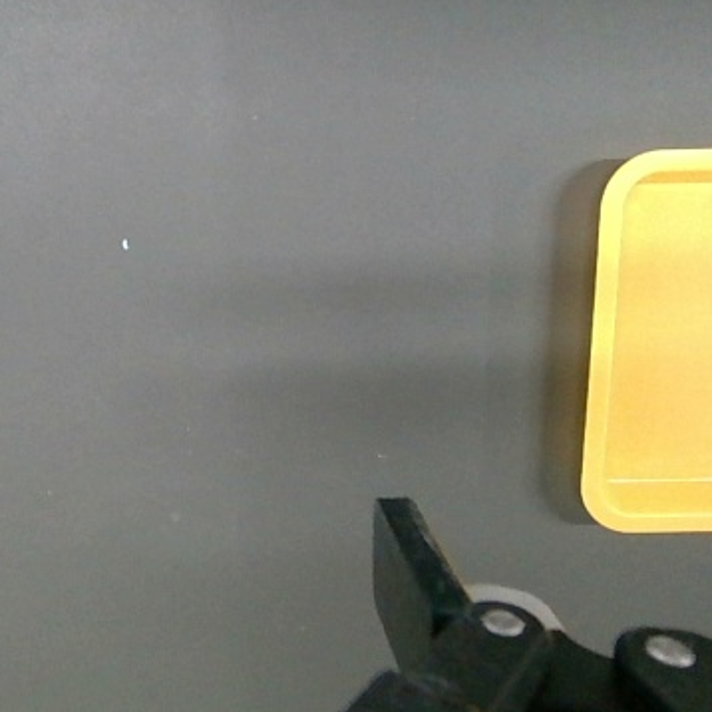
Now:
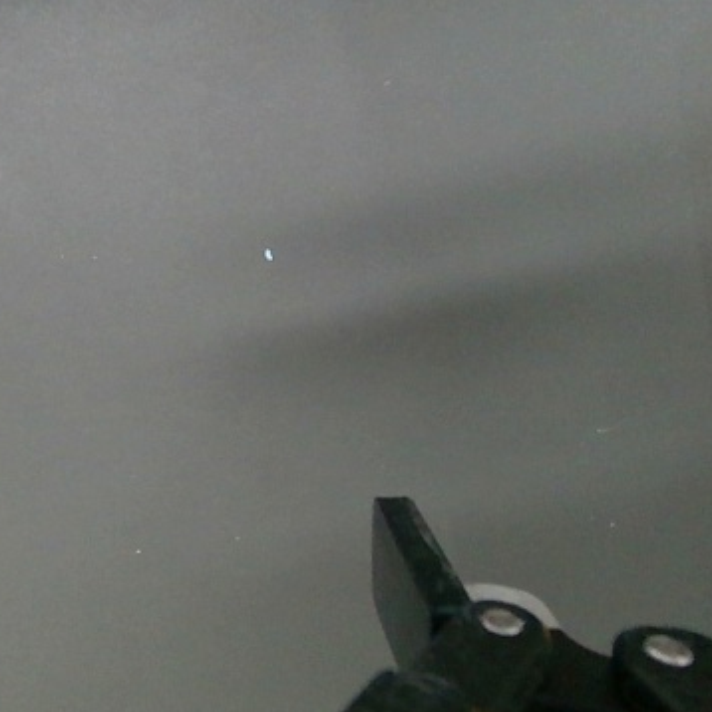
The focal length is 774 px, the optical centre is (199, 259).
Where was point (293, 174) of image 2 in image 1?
[159, 179]
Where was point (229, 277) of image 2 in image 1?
[85, 257]
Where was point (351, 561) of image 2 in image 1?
[143, 532]
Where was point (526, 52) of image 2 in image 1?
[374, 120]
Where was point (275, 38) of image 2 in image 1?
[166, 59]
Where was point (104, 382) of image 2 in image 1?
out of view
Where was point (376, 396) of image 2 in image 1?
[193, 389]
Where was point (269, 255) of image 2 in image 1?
[124, 245]
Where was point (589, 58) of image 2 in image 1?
[425, 138]
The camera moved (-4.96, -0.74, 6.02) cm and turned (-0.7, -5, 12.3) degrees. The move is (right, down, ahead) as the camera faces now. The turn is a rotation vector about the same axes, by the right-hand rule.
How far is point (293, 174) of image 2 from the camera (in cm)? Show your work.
In image 1: (159, 179)
Lens distortion: small
With the camera's turn undone = (159, 179) rotated by (0.7, 5, -12.3) degrees = (209, 173)
Parallax in x = 209 - 293 = -84 px
Pixels from centre = 209 - 199 = 10 px
Depth = (focal length * move right - pixels from centre * move ahead) / parallax = (774 * (-4.96) - 10 * 6.02) / (-84) = (-3839.04 - 60.2) / (-84) = -3899.24 / (-84) = 46.4 cm
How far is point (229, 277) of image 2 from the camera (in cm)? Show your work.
In image 1: (85, 257)
Lens distortion: small
With the camera's turn undone = (85, 257) rotated by (0.7, 5, -12.3) degrees = (154, 265)
Parallax in x = 154 - 229 = -75 px
Pixels from centre = 154 - 199 = -45 px
Depth = (focal length * move right - pixels from centre * move ahead) / parallax = (774 * (-4.96) - (-45) * 6.02) / (-75) = (-3839.04 - (-270.9)) / (-75) = -3568.14 / (-75) = 47.6 cm
